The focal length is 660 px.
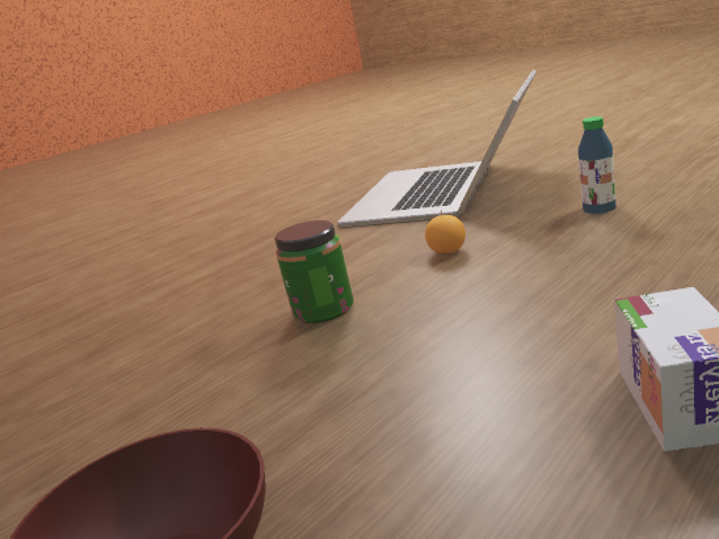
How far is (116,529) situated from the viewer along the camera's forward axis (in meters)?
0.531

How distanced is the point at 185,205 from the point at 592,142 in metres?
1.033

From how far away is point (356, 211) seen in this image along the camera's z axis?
125.5cm

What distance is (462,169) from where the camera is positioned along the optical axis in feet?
4.546

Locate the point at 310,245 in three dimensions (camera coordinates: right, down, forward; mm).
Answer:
(-59, -29, 814)

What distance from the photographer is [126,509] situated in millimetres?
541

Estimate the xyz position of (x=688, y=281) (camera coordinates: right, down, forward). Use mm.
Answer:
(380, 13, 741)

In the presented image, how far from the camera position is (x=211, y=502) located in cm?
53.9

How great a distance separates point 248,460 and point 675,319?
359mm

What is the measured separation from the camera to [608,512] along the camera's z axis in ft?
1.483

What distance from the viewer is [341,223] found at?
47.68 inches

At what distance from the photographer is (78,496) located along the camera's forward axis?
0.527 m

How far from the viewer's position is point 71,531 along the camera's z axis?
0.513 m

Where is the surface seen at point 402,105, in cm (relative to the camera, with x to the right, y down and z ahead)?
(16.7, -63.3, 256.2)

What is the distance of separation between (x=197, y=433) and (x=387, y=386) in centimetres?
20.3
